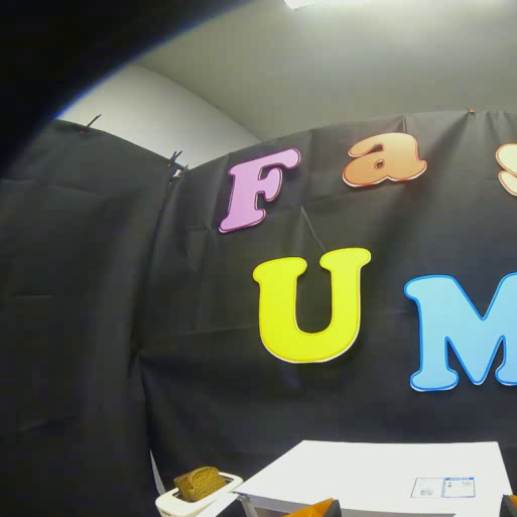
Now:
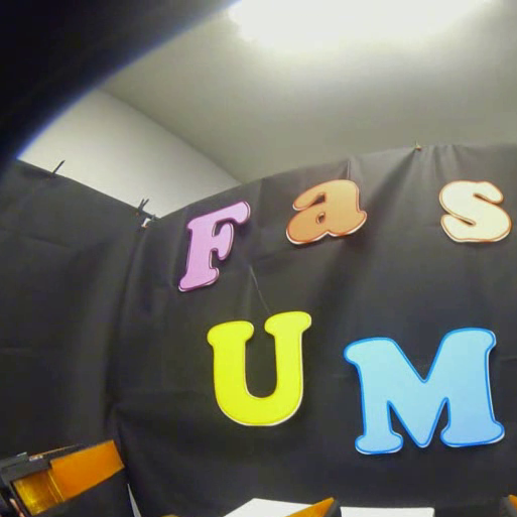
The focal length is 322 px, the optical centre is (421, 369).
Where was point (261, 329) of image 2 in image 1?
[315, 264]
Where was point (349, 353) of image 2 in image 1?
[409, 288]
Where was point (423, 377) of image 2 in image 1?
[482, 315]
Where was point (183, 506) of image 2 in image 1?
[212, 456]
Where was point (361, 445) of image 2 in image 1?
[416, 382]
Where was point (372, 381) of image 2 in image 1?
[431, 316]
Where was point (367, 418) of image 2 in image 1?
[424, 354]
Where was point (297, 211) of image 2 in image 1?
[354, 157]
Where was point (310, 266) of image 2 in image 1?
[368, 208]
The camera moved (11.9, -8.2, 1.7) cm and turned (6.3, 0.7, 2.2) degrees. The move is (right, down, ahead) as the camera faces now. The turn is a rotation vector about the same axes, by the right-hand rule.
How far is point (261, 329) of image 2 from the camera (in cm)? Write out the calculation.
Match in image 1: (315, 264)
Lens distortion: too large to triangulate
Depth by eye ≈ 73.3 cm
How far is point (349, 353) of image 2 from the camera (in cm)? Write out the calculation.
Match in image 1: (409, 288)
Lens distortion: too large to triangulate
Depth by eye ≈ 71.5 cm
